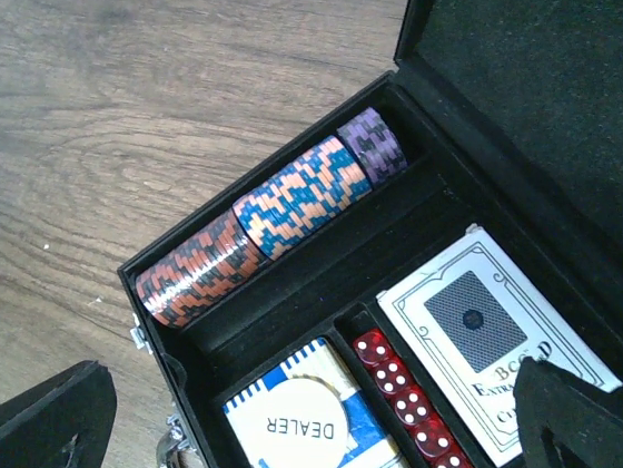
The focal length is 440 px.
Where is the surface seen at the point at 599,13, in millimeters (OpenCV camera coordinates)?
(95, -73, 143)

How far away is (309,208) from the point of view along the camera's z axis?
23.3 cm

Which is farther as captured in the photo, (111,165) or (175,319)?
(111,165)

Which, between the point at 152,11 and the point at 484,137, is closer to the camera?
the point at 484,137

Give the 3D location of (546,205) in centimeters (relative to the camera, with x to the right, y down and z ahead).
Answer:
(10.8, -1.3, 20.0)

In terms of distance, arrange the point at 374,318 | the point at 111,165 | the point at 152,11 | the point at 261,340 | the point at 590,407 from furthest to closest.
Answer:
the point at 152,11 → the point at 111,165 → the point at 261,340 → the point at 374,318 → the point at 590,407

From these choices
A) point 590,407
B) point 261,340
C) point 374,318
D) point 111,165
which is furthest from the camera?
point 111,165

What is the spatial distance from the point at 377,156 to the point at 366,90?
0.047 m

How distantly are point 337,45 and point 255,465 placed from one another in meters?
0.267

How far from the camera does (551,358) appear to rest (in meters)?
0.193

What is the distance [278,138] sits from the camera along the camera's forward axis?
29.6cm

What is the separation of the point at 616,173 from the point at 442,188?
90mm

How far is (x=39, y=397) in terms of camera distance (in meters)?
0.073

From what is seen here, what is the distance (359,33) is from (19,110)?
30.0cm

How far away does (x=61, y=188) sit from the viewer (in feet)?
1.097

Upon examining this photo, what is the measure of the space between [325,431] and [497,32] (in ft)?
0.641

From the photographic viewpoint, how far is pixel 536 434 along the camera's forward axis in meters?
0.086

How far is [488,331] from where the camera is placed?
203 mm

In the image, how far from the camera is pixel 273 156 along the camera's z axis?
25.4 cm

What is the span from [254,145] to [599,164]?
0.202 meters

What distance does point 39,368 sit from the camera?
29.5 centimetres

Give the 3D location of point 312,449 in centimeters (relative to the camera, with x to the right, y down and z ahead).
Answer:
(0.0, 10.3, 20.7)

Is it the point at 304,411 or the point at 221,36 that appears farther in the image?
the point at 221,36
